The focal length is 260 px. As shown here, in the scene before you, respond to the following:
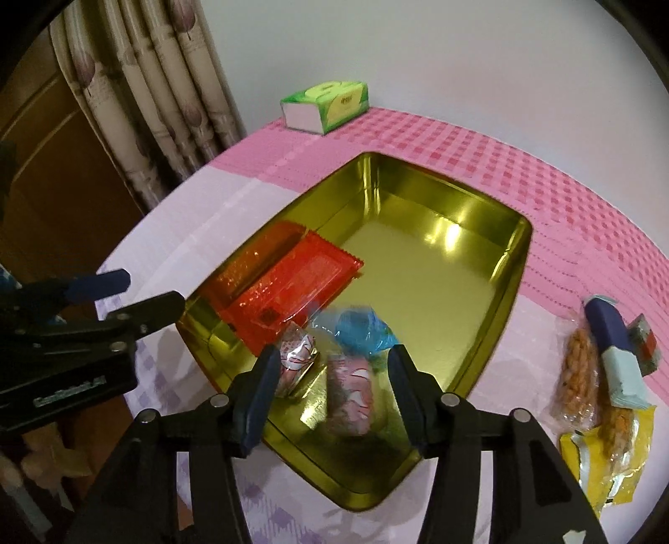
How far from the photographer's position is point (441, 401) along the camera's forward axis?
74mm

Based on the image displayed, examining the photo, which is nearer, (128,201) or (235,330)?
(235,330)

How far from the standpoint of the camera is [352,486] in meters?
0.126

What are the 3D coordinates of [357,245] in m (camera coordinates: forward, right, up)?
(0.228, 0.022, 0.035)

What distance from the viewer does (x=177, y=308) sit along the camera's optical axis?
13.1cm

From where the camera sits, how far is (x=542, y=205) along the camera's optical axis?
23.0 centimetres

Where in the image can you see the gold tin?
(517, 268)

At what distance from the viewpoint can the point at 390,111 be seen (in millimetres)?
401

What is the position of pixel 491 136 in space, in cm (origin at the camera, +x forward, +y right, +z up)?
(32.4, 26.9, 25.2)

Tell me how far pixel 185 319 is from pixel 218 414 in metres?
0.119

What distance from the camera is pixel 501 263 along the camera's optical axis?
0.646ft

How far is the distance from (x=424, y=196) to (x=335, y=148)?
17.5 cm

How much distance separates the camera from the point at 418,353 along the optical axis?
170 millimetres

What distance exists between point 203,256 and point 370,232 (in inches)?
6.93

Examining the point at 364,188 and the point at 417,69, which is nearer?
the point at 364,188

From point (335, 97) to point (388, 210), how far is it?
245 millimetres

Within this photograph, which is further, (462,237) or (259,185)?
(259,185)

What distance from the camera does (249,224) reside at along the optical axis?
0.882 feet
